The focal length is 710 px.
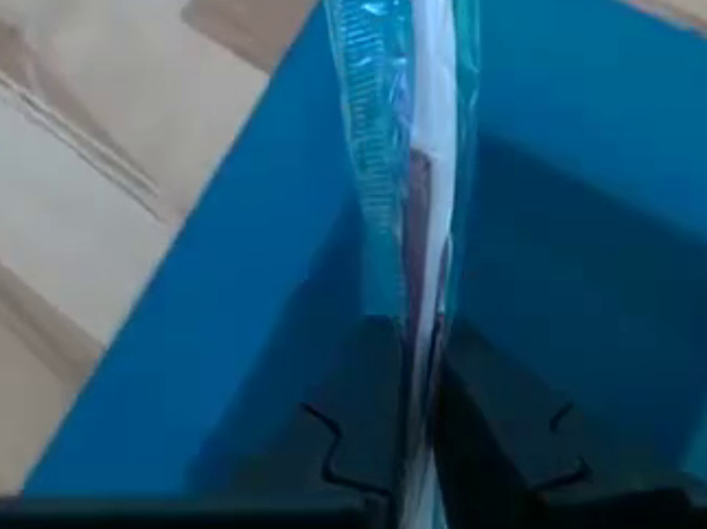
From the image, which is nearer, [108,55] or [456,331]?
[456,331]

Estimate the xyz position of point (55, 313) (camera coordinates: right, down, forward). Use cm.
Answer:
(-8.1, 1.3, 19.2)

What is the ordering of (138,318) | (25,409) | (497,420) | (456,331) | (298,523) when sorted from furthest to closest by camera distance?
(25,409), (138,318), (456,331), (497,420), (298,523)

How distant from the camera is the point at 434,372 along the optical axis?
0.09 meters

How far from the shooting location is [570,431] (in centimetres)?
6.8

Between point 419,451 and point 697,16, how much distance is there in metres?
0.16

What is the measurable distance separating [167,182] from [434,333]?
0.404 feet

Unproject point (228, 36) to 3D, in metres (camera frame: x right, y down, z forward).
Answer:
(-0.036, -0.067, 0.202)

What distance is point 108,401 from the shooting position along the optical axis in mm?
124

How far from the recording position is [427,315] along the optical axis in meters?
0.10

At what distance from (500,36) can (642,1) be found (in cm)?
8.0

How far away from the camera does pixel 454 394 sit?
0.262ft

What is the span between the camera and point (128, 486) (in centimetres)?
12.3

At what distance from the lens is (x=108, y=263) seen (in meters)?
0.19

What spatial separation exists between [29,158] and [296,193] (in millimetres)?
112

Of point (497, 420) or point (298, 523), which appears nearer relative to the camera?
point (298, 523)

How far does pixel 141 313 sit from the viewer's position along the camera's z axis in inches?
4.89

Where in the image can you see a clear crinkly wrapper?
[392,88]
